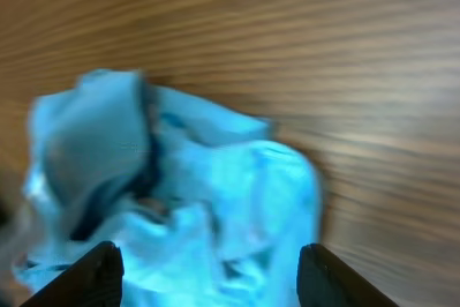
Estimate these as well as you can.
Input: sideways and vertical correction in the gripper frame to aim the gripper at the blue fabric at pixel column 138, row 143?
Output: left by 5.1 cm, then down by 5.1 cm
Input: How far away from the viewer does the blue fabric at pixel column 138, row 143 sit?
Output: 26.7 cm
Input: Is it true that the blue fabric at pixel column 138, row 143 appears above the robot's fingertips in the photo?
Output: yes
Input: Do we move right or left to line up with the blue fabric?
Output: left
